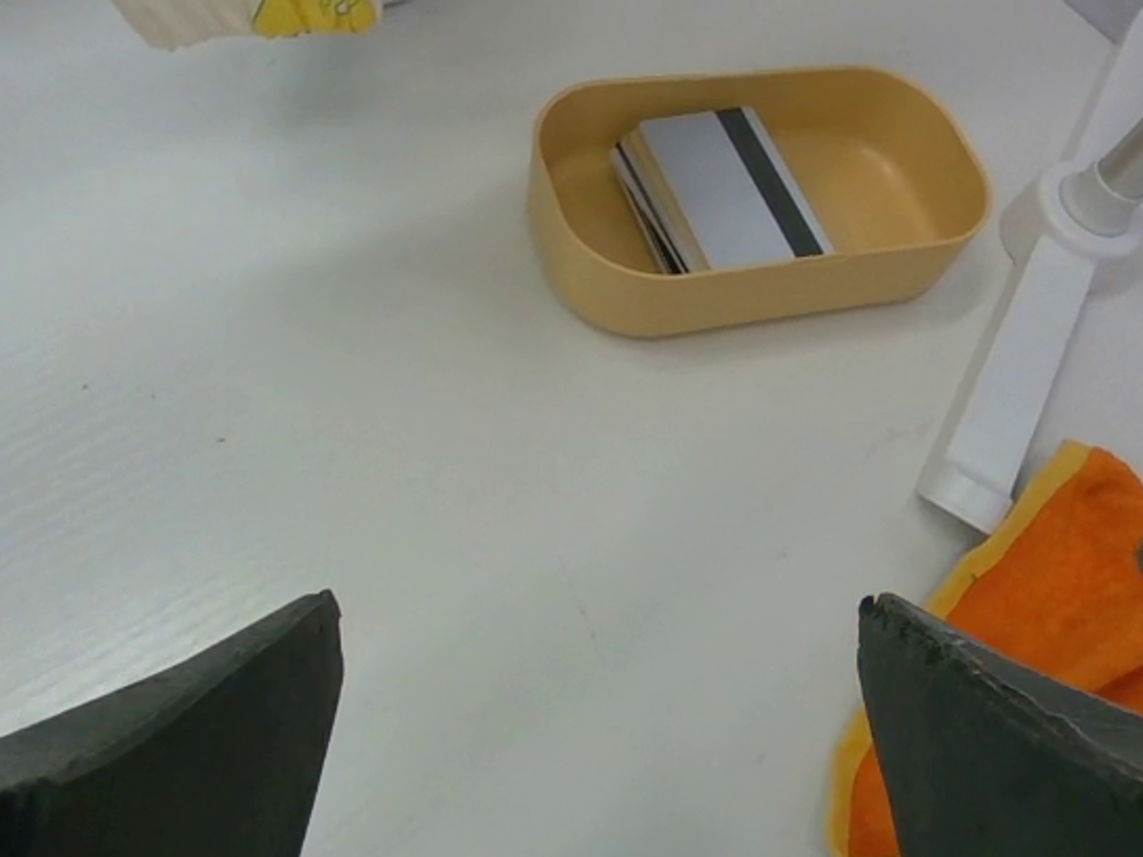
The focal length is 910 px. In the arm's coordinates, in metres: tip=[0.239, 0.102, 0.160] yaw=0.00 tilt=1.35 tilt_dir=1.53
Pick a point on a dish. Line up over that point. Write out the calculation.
Dish: pixel (760, 285)
Going straight down, the gripper lands at: (506, 775)
Offset right in the picture ≈ 0.084 m
Offset up in the picture ≈ 0.179 m
Picture right, in the arm's axes = (cos(yaw), sin(yaw)) = (cos(0.00), sin(0.00)) = (1.000, 0.000)
Picture up, in the arm's axes = (-sin(yaw), cos(yaw)) = (0.000, 1.000)
Move = offset right × picture right + offset up × picture up = 0.084 × (1.000, 0.000) + 0.179 × (0.000, 1.000) = (0.084, 0.179) m
New position = tip + move = (0.239, 0.102) + (0.084, 0.179) = (0.323, 0.281) m
Length of the move = √(0.084² + 0.179²) = 0.198 m
Lined up to begin with (within 0.02 m)? 0.198 ≥ 0.02, so no
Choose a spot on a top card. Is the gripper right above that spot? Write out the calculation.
Top card: pixel (725, 188)
Going straight down, the gripper lands at: (506, 775)
Offset right in the picture ≈ 0.072 m
Offset up in the picture ≈ 0.225 m
Picture right, in the arm's axes = (cos(yaw), sin(yaw)) = (cos(0.00), sin(0.00)) = (1.000, 0.000)
Picture up, in the arm's axes = (-sin(yaw), cos(yaw)) = (0.000, 1.000)
Move = offset right × picture right + offset up × picture up = 0.072 × (1.000, 0.000) + 0.225 × (0.000, 1.000) = (0.072, 0.225) m
New position = tip + move = (0.239, 0.102) + (0.072, 0.225) = (0.311, 0.327) m
Length of the move = √(0.072² + 0.225²) = 0.236 m
Lined up (within 0.02 m)? 0.236 ≥ 0.02, so no
